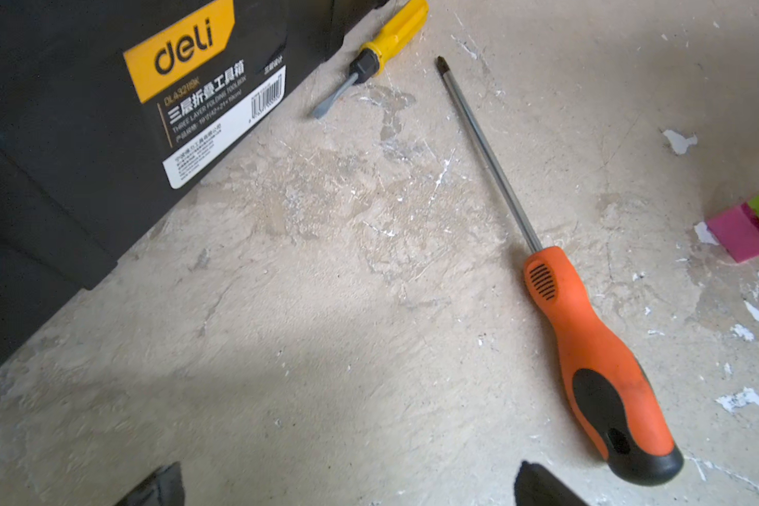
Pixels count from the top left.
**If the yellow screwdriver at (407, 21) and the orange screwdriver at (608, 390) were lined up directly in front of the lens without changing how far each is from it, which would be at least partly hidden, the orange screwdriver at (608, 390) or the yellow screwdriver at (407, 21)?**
The yellow screwdriver.

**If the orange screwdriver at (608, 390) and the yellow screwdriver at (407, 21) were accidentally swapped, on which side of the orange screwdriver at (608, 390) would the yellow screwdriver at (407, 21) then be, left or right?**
Right.

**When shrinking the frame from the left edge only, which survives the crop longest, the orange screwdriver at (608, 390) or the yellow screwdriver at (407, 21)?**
The orange screwdriver.

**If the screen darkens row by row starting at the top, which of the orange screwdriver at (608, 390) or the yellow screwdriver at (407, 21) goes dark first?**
The yellow screwdriver.

